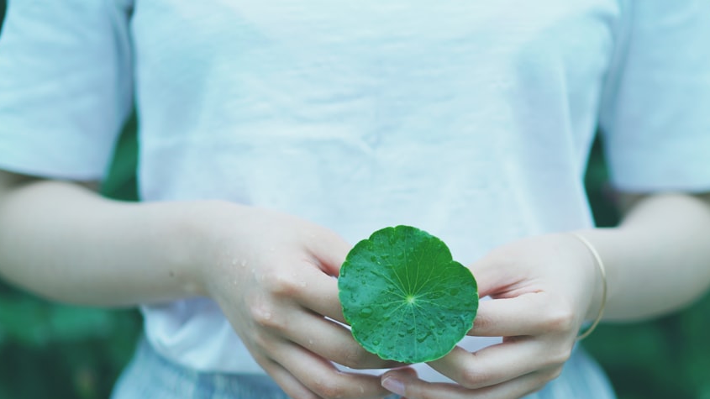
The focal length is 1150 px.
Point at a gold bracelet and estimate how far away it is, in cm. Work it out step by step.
Location: (603, 286)
Edges: (589, 240), (591, 333)
Apparent size = √((591 − 589)² + (333 − 240)²) = 93 px
Actual size ≈ 5.7 cm
Depth = focal length × actual size ÷ apparent size = 1150 × 5.7 ÷ 93 = 70.5 cm
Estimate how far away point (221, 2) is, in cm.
68.8
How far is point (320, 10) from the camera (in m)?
0.687
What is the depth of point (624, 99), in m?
0.793
